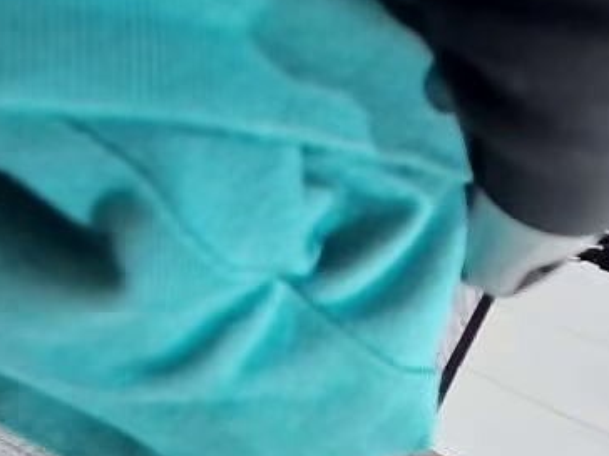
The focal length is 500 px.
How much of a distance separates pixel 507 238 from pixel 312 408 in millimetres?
41

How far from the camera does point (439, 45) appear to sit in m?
0.07

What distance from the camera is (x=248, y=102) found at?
0.217 ft

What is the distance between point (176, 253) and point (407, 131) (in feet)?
0.12

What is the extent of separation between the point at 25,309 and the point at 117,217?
1.7cm

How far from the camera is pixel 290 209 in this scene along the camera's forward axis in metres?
0.07

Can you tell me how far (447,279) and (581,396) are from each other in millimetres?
2086

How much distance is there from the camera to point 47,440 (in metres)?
0.08

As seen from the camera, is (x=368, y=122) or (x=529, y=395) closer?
(x=368, y=122)

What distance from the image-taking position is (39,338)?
0.07m

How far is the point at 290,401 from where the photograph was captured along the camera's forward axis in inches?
3.14

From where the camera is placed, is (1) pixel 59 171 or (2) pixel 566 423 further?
(2) pixel 566 423

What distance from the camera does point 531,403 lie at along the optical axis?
1.89m

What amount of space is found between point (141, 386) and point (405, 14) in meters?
0.06

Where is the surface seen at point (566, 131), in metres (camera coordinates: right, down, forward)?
(0.034, -0.013, 0.062)

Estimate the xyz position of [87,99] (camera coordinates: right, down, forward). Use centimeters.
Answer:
(-2.6, -1.6, 6.3)

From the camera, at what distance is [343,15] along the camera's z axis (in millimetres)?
65

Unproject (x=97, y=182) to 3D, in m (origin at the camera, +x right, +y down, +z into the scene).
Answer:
(-0.026, -0.006, 0.066)

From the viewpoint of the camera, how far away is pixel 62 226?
0.07m

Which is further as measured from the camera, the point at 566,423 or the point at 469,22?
the point at 566,423

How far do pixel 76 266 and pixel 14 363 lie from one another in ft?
0.06
